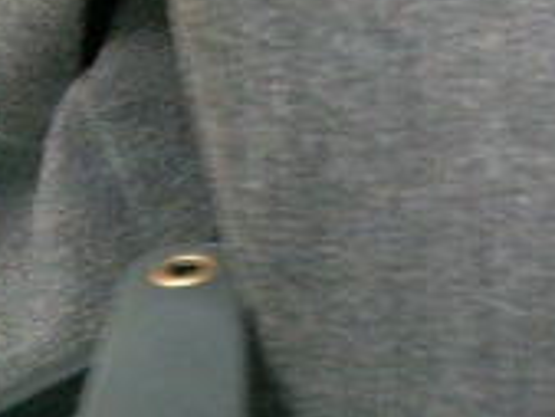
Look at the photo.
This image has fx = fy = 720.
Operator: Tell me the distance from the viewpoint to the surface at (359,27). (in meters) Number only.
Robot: 0.054
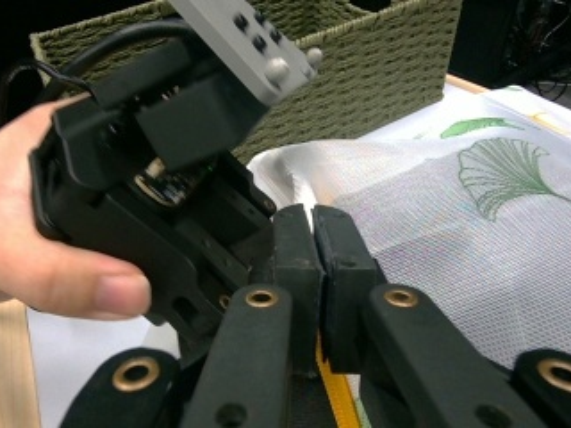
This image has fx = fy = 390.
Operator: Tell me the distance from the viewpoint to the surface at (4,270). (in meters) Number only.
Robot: 0.118
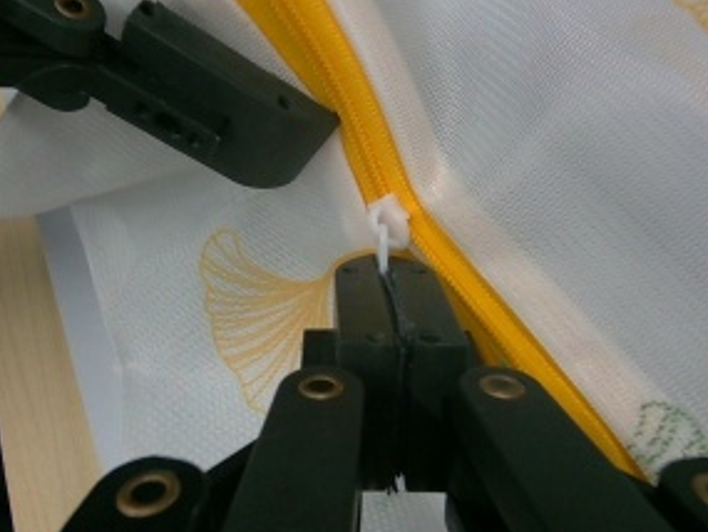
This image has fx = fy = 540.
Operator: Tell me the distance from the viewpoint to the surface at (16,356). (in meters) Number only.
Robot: 0.182
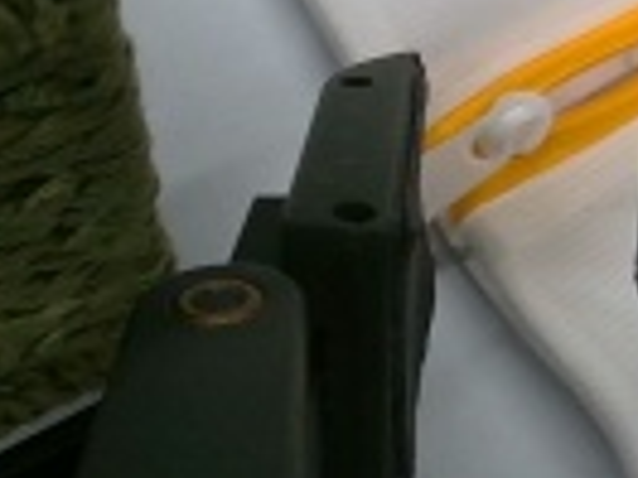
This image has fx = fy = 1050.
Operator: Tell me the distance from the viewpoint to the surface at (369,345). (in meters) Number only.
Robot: 0.083
